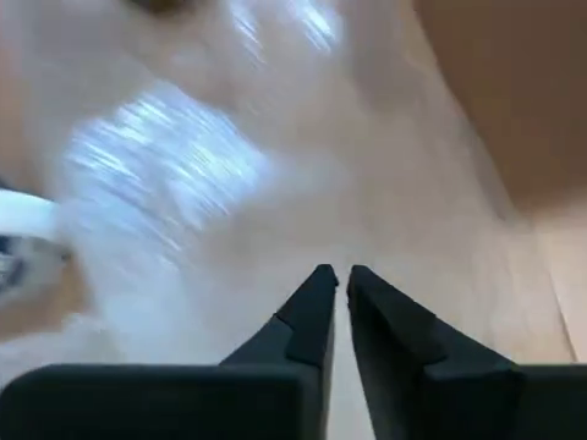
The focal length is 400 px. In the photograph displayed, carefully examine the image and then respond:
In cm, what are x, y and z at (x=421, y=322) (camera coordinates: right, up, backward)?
(2.3, -1.8, -7.0)

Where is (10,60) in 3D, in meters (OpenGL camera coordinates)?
(-0.171, 0.097, -0.248)

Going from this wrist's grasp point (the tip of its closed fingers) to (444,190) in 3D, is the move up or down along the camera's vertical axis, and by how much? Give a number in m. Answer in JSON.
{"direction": "up", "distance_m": 0.036}

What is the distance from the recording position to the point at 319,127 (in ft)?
0.766

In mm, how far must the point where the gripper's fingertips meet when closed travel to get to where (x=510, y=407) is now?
73

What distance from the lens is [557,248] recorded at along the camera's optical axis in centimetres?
21.8

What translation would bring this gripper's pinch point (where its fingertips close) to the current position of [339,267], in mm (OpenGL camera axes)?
(9, -7, -112)

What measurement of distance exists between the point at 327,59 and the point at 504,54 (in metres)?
0.099

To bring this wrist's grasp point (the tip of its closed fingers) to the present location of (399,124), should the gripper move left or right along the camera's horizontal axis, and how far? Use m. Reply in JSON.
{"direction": "right", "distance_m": 0.046}

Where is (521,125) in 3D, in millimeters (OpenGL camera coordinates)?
(129, 54, -216)

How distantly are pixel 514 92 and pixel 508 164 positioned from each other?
0.041 meters

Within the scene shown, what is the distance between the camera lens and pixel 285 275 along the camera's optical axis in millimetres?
221

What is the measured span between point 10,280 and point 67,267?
0.091ft

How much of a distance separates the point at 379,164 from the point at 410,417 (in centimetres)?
18.1

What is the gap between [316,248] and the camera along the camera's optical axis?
0.222m

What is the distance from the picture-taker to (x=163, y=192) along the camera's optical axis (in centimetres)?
23.1

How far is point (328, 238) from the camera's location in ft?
0.731

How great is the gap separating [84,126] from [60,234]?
6.5 centimetres

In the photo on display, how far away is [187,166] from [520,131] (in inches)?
7.55

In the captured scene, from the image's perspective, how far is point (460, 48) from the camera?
0.234 m

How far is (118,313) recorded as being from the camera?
22.1 cm

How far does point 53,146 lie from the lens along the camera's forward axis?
0.778 ft
